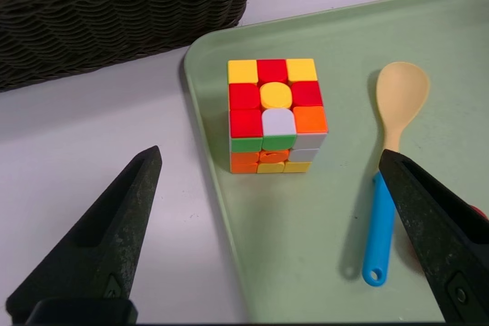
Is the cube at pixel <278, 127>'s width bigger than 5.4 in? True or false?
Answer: False
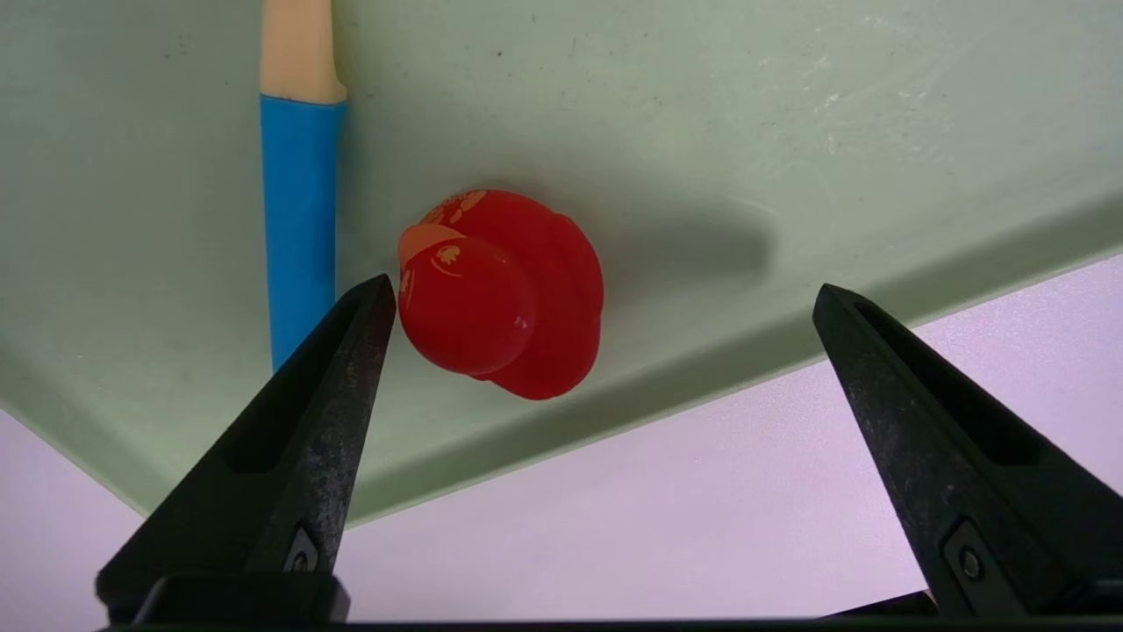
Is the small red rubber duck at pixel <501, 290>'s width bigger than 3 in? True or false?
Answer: False
